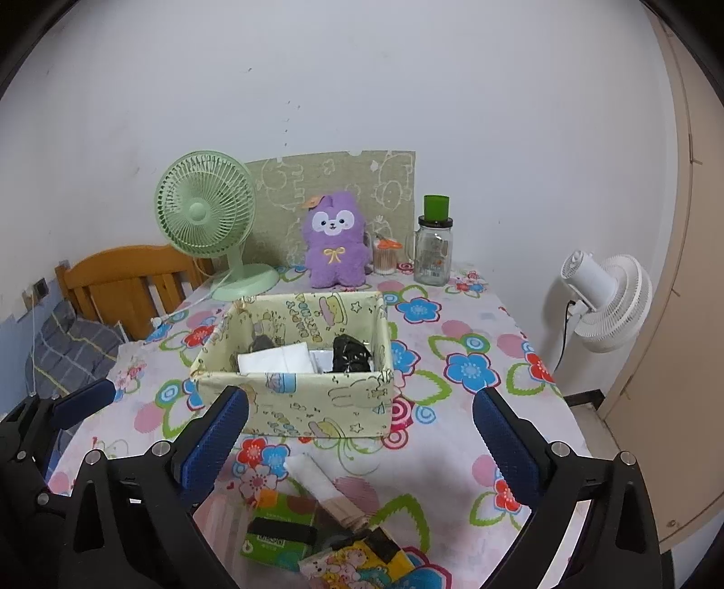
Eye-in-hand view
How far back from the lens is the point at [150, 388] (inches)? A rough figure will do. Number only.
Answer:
13
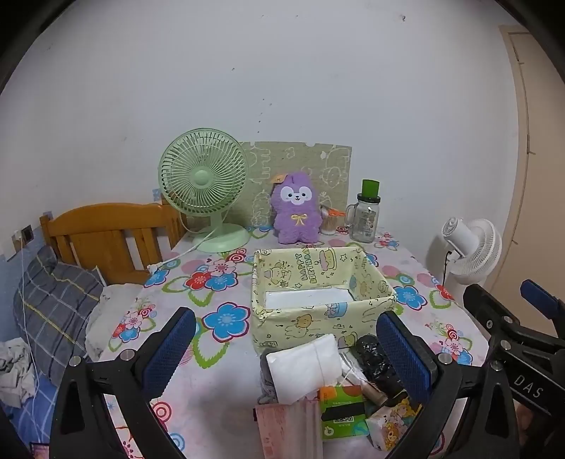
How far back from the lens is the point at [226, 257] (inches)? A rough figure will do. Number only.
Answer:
22
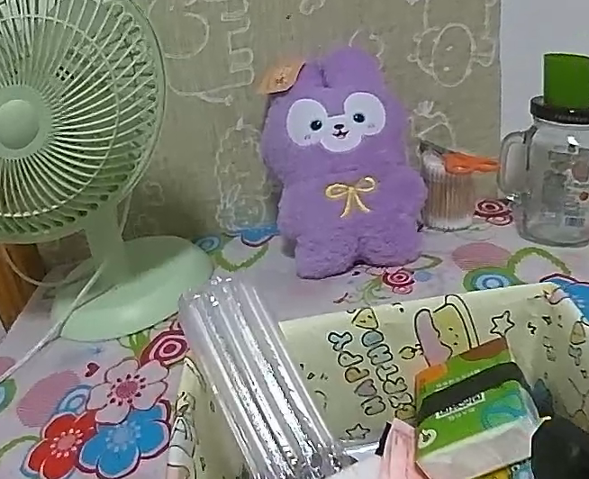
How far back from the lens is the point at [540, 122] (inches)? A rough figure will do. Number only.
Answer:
19
